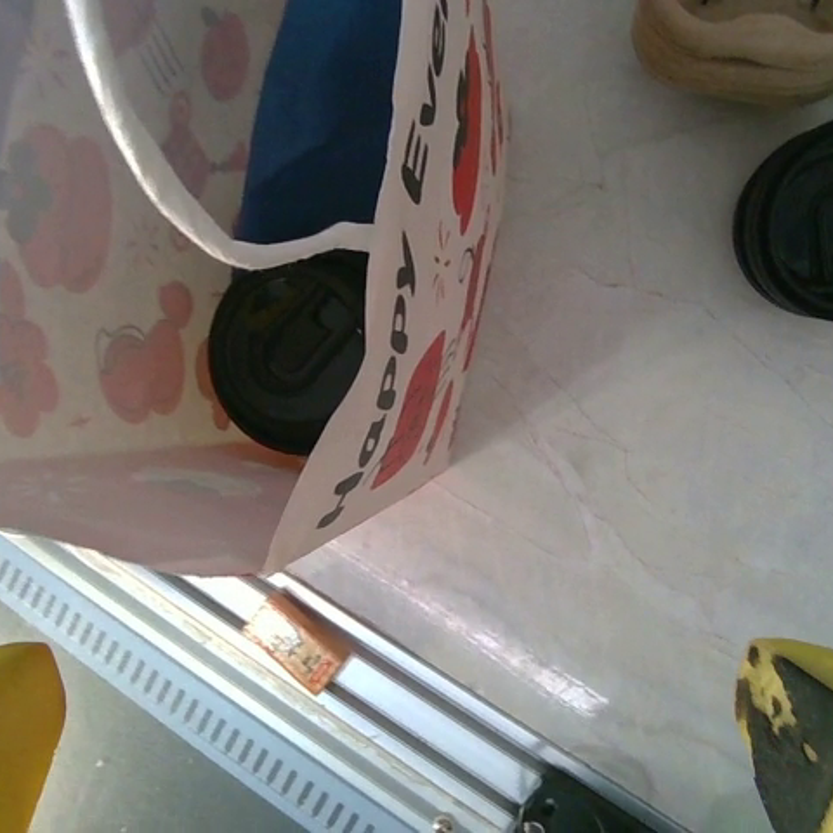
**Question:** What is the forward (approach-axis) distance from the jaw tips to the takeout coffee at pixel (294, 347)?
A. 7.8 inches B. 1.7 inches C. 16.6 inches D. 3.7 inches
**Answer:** A.

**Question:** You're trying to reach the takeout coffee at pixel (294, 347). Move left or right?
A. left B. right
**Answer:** A.

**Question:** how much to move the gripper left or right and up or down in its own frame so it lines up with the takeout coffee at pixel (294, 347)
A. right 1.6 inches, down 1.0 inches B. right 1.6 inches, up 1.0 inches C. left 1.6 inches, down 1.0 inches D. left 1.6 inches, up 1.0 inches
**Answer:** C.

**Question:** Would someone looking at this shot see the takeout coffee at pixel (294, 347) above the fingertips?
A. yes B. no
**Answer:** A.

